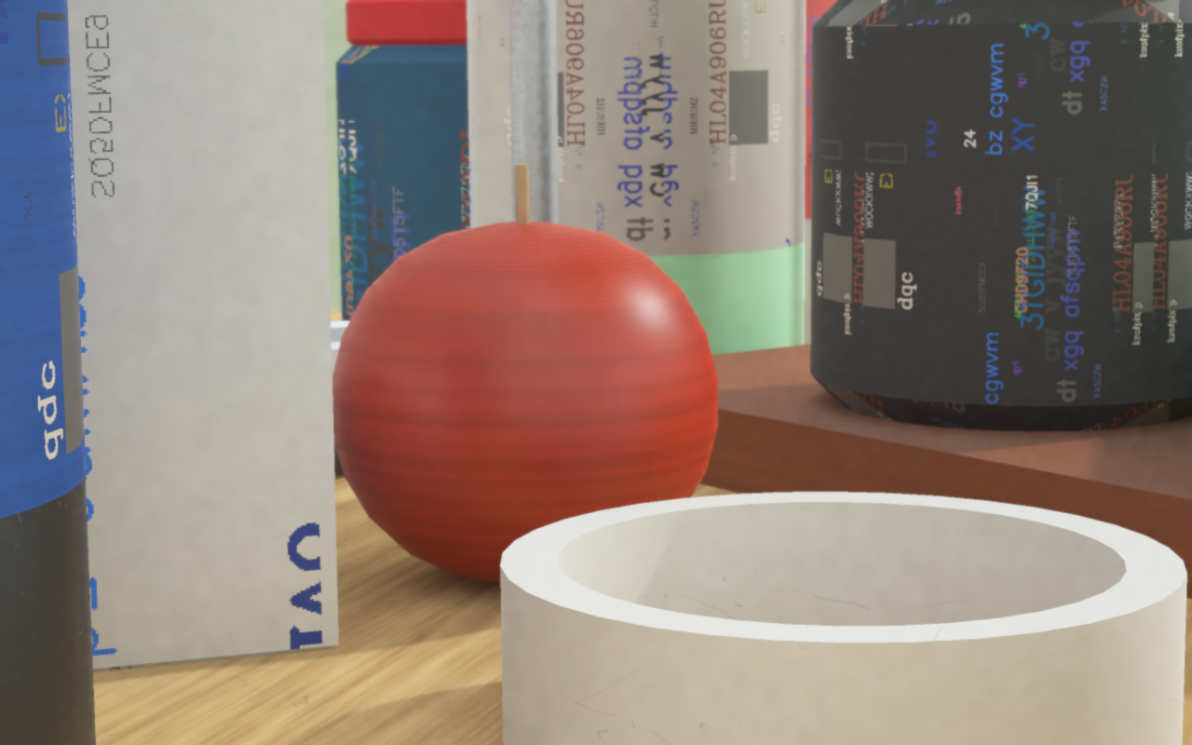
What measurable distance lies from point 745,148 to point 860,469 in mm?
149

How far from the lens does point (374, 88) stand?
705 mm

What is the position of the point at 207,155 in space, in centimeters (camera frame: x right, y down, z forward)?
(-5.7, -3.2, 35.0)

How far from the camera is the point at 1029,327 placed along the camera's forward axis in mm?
452

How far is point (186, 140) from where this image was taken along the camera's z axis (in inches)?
13.71

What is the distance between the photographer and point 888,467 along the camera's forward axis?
45.2 centimetres

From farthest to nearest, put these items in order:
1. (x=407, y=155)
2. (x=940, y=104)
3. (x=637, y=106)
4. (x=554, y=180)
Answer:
(x=407, y=155), (x=637, y=106), (x=554, y=180), (x=940, y=104)

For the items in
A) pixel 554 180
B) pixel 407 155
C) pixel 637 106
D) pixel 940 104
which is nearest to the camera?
pixel 940 104

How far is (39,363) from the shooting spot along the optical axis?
0.276m

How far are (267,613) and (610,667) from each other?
9.1cm

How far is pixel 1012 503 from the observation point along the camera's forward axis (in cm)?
42.6

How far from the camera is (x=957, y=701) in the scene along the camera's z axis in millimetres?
276

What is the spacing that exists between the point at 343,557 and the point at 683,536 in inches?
3.94

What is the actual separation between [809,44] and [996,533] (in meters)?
0.359

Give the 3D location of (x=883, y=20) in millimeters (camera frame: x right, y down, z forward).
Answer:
(56, -68, 459)

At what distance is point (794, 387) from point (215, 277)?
19.6 centimetres

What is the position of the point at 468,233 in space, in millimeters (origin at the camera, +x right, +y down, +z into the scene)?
(-22, -24, 402)

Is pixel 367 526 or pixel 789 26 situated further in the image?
pixel 789 26

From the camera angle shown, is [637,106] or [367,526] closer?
[367,526]

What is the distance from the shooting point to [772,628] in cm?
28.1

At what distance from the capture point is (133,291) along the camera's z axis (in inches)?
13.72

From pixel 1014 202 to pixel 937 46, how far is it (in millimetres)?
33

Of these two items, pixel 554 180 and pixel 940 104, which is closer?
pixel 940 104
